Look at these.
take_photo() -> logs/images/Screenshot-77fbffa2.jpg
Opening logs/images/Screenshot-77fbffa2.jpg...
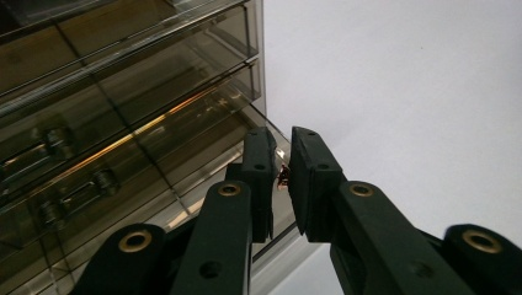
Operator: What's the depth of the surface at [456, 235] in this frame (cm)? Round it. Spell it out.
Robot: Six centimetres
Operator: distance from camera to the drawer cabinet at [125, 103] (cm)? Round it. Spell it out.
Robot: Twelve centimetres
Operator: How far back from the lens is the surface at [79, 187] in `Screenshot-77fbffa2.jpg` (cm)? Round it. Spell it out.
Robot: Thirteen centimetres
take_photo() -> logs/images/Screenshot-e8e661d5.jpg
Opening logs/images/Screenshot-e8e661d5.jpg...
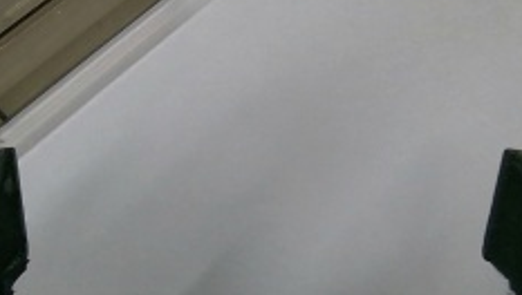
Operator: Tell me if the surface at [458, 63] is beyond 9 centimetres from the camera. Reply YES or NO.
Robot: YES
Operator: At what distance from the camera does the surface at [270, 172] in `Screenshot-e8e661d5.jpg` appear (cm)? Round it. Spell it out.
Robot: Fifteen centimetres
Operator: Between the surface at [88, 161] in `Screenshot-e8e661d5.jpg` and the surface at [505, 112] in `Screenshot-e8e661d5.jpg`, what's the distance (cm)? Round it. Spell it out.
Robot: Thirteen centimetres
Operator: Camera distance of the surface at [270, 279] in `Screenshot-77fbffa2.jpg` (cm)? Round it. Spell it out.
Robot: Fifteen centimetres
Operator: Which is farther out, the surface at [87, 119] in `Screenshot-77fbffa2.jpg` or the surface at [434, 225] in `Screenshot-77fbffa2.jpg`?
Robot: The surface at [434, 225] in `Screenshot-77fbffa2.jpg`
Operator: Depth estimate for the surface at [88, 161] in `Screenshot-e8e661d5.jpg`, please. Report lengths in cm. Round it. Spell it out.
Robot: Fifteen centimetres
